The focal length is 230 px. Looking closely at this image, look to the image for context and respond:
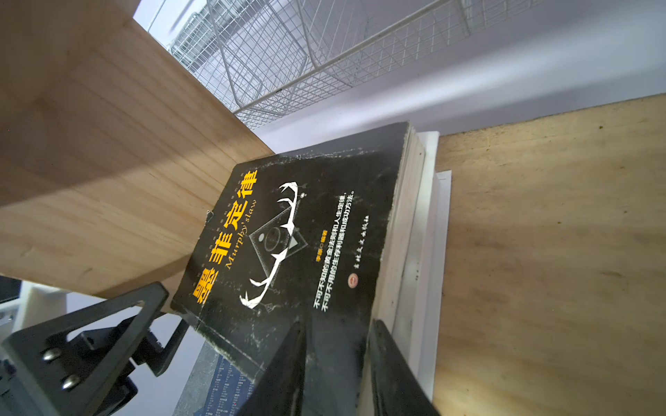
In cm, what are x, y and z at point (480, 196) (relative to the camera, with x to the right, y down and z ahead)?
(10.1, -0.3, 16.3)

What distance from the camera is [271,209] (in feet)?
0.60

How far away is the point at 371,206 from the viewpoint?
0.398 ft

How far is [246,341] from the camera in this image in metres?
0.14

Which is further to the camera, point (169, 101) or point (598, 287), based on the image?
point (169, 101)

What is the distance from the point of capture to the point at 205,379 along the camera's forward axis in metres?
0.52

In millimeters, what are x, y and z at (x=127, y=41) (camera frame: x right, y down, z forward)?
(-181, -129, 201)

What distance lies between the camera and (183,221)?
230mm

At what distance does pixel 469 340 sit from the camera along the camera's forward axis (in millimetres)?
129

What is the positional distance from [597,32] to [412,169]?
1.025 ft

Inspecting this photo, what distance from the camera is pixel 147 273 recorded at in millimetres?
205

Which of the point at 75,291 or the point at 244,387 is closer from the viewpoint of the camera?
the point at 75,291

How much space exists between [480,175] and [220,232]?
0.22m

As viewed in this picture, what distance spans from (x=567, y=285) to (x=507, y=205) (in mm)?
51

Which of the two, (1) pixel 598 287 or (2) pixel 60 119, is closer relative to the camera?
(1) pixel 598 287

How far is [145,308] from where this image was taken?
0.18 meters

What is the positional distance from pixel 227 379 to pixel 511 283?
516 millimetres
